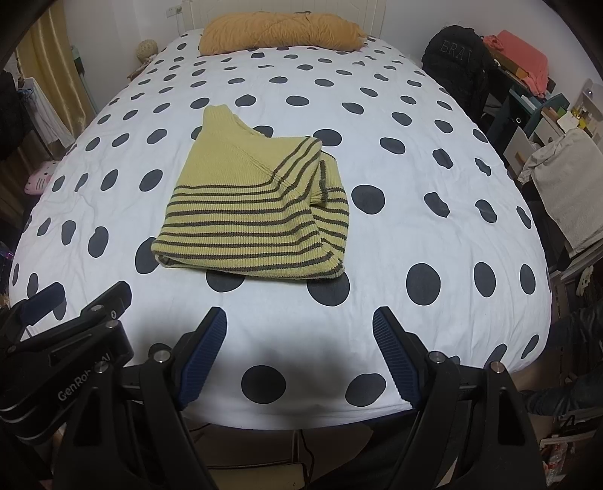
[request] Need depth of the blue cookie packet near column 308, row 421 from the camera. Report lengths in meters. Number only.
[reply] Can't see any blue cookie packet.
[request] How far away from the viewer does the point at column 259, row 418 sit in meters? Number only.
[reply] 0.265
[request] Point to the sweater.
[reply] column 253, row 211
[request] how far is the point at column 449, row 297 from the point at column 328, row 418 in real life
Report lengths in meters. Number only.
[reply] 0.256
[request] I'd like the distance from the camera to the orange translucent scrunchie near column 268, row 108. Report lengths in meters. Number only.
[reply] Can't see any orange translucent scrunchie.
